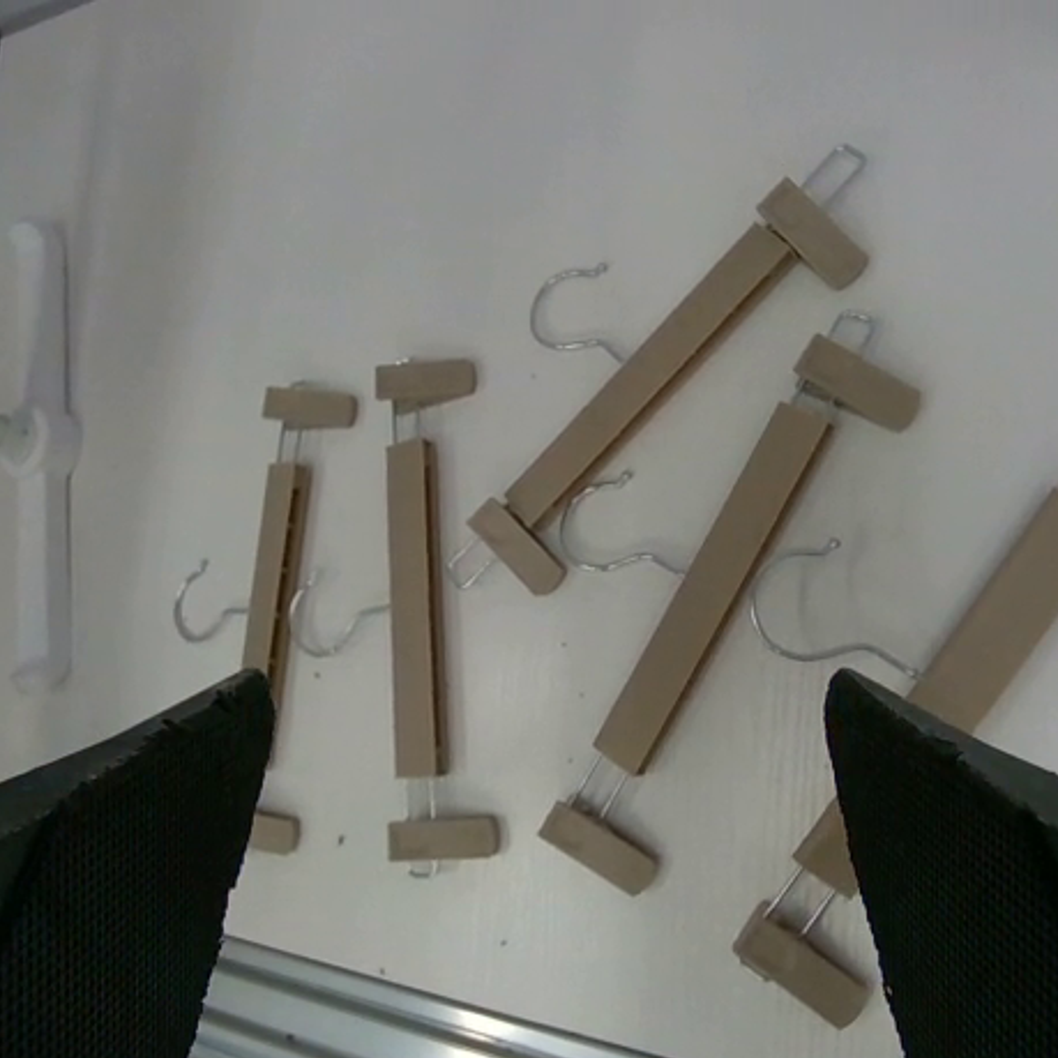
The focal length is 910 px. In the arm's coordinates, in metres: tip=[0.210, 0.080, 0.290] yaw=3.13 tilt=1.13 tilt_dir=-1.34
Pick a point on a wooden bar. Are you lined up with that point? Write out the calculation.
Wooden bar: at (747, 519)
Going straight down, the gripper lands at: (842, 722)
Gap right in the picture: about -0.035 m
Gap up in the picture: about 0.092 m
Picture right, in the arm's axes = (cos(yaw), sin(yaw)) = (cos(3.13), sin(3.13)) = (-1.000, 0.012)
Picture up, in the arm's axes = (-sin(yaw), cos(yaw)) = (-0.012, -1.000)
Move = gap right * picture right + gap up * picture up = -0.035 * (-1.000, 0.012) + 0.092 * (-0.012, -1.000) = (0.034, -0.092) m
Goal = tip + move = (0.210, 0.080) + (0.034, -0.092) = (0.244, -0.012) m
Distance to move = sqrt(0.034^2 + (-0.092)^2) = 0.098 m
Lined up (within 0.02 m)? 0.098 >= 0.02, so no
